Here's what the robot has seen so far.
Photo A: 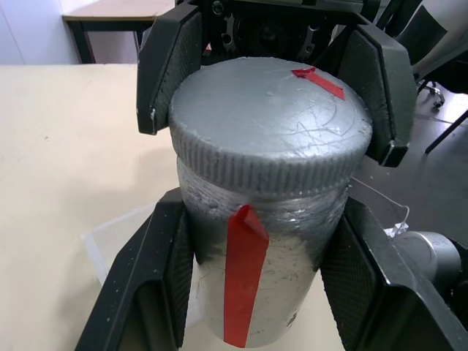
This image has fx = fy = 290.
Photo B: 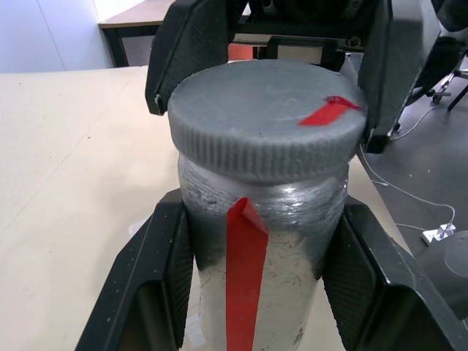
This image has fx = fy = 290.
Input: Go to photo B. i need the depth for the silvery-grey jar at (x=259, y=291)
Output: approximately 7.4 centimeters
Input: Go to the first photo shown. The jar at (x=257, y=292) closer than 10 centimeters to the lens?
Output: yes
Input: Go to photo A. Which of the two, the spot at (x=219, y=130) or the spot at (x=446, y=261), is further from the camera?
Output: the spot at (x=446, y=261)
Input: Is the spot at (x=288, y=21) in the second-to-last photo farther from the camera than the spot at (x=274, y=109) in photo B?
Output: yes
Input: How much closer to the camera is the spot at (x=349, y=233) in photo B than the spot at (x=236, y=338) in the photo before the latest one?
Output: 2.4 centimeters
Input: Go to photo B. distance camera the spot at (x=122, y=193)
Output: approximately 31.7 centimeters
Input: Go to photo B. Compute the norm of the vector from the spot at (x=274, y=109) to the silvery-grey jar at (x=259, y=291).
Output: approximately 4.6 centimeters
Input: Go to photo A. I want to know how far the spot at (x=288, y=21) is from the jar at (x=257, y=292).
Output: approximately 9.5 centimeters
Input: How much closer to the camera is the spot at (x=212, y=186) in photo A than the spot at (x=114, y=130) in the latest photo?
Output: 37.5 centimeters
